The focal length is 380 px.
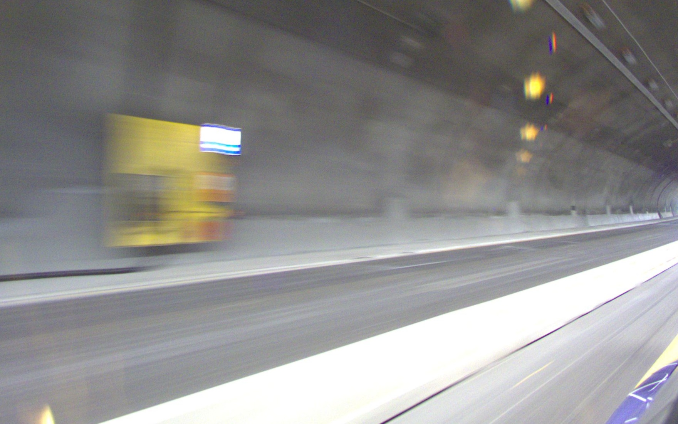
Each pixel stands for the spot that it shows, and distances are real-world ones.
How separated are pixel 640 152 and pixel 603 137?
10.8 meters

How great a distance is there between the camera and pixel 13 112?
22.6 feet

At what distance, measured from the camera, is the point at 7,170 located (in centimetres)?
698

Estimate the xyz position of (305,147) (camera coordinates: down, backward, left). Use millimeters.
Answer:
(-1825, -11194, 981)

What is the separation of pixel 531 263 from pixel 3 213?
11.8m

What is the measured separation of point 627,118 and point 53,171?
94.1 ft

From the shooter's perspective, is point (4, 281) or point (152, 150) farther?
point (152, 150)

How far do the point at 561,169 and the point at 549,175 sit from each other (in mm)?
1500

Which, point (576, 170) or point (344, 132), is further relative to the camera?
point (576, 170)

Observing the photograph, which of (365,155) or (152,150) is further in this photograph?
(365,155)

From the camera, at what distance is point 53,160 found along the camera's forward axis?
7.41m

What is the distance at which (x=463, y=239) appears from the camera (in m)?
16.0

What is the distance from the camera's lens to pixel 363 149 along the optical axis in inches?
502

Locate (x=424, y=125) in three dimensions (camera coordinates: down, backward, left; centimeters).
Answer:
(-305, -1401, -312)

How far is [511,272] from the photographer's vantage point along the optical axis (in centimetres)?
883

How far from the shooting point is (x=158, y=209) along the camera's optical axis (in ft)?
25.8

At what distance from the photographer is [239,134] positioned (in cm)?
979

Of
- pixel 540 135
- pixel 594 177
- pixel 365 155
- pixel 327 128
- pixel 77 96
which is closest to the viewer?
pixel 77 96

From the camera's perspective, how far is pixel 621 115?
22.8 metres

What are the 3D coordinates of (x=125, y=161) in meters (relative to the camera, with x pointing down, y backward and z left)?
(-0.95, -7.48, 4.22)

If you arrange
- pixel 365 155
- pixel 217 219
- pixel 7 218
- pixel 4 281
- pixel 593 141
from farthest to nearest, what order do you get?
1. pixel 593 141
2. pixel 365 155
3. pixel 217 219
4. pixel 7 218
5. pixel 4 281

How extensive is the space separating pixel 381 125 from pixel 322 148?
2429 mm

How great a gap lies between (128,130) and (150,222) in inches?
71.5
